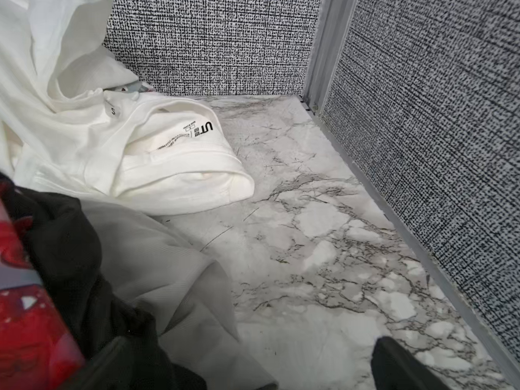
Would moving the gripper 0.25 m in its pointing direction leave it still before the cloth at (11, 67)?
nope

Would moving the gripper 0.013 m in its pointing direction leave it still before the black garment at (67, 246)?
yep

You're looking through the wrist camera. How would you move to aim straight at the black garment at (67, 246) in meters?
Depth aside, aligning with the black garment at (67, 246) needs a move of 0.074 m to the left and 0.028 m up.

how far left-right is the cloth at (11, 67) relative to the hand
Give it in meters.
Seen from the wrist camera, the cloth at (11, 67) is offset from the fingertips by 0.187 m to the left.

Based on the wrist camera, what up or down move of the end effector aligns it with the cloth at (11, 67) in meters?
To bring the jaws onto the cloth at (11, 67) vertically in the wrist view, the gripper should travel 0.090 m up.

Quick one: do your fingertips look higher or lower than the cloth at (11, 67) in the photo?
The fingertips are lower in the photo.

